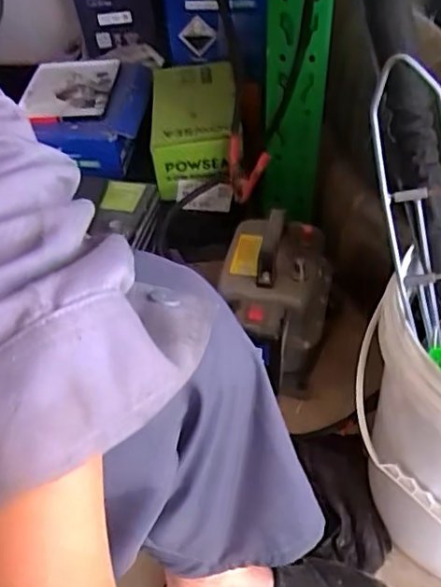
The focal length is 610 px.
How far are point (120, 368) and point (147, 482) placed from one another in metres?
0.094

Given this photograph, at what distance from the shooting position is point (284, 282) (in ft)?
2.583

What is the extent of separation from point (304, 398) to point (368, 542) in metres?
0.223

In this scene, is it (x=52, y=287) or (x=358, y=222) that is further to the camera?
(x=358, y=222)

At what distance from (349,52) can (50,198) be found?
0.552 meters

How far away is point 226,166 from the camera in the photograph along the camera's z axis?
3.054ft

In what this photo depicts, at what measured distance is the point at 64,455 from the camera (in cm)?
20.7

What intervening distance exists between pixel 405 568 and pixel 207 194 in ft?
1.972

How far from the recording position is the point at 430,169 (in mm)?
563

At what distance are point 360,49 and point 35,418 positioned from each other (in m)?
0.636

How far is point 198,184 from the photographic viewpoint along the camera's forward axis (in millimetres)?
964

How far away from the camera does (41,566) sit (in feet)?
0.604

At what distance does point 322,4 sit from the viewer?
25.39 inches

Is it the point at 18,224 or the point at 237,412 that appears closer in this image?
the point at 18,224

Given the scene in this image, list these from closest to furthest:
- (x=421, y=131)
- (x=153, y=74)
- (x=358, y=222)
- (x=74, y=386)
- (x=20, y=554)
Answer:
(x=20, y=554) < (x=74, y=386) < (x=421, y=131) < (x=358, y=222) < (x=153, y=74)

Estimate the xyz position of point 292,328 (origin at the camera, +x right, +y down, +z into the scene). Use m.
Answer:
(0.097, 0.047, 0.813)

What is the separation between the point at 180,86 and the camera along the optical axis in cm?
102.0

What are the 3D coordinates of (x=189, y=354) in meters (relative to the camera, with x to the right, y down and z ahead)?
(-0.014, 0.027, 0.270)

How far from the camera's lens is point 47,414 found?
0.211 m

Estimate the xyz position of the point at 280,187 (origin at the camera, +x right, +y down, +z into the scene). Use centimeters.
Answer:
(9.3, -16.5, 95.5)

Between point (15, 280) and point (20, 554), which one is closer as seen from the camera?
point (20, 554)

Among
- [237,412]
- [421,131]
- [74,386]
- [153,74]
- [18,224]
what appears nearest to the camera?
[74,386]

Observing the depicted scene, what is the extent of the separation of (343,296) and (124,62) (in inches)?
23.28
